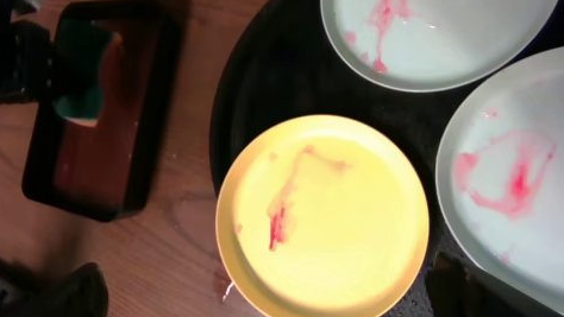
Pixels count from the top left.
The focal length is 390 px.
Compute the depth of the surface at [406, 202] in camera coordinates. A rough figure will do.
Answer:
33 cm
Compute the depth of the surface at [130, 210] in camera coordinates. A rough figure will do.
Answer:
43 cm
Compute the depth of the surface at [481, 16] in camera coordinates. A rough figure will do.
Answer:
33 cm
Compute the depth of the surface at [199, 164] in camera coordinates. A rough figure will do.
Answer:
43 cm
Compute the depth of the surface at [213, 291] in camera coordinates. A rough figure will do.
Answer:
41 cm
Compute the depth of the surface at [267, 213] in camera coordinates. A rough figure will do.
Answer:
38 cm
